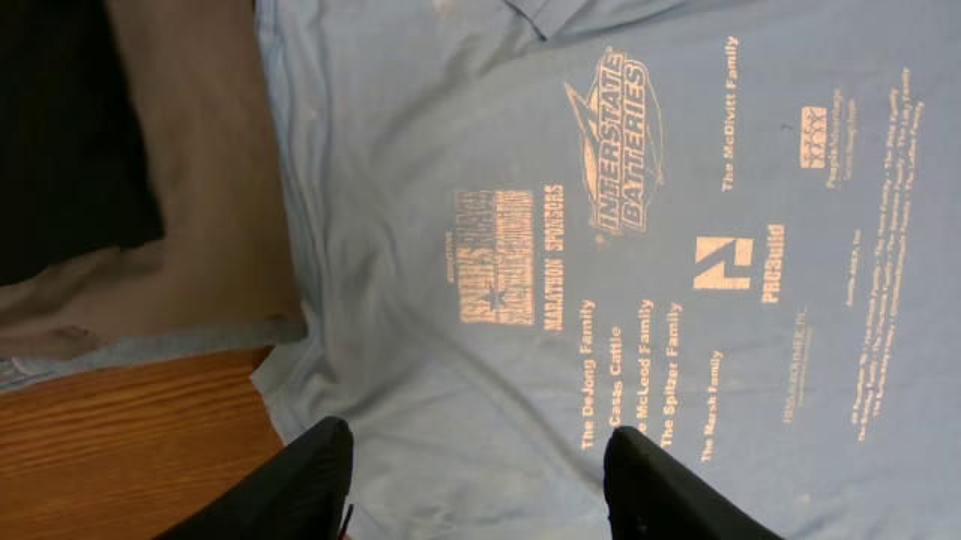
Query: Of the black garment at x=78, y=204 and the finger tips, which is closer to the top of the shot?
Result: The black garment at x=78, y=204.
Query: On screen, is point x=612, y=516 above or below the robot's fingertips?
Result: Below.
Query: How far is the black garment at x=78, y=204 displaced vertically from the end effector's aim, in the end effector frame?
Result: 0.6 cm up.
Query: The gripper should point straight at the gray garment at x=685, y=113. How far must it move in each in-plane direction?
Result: 13.4 cm to the right and 2.5 cm up.
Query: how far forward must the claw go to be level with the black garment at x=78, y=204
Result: 13.0 cm.
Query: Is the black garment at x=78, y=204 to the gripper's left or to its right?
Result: Left.
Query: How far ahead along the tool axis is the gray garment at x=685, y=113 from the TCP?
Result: 26.3 cm.
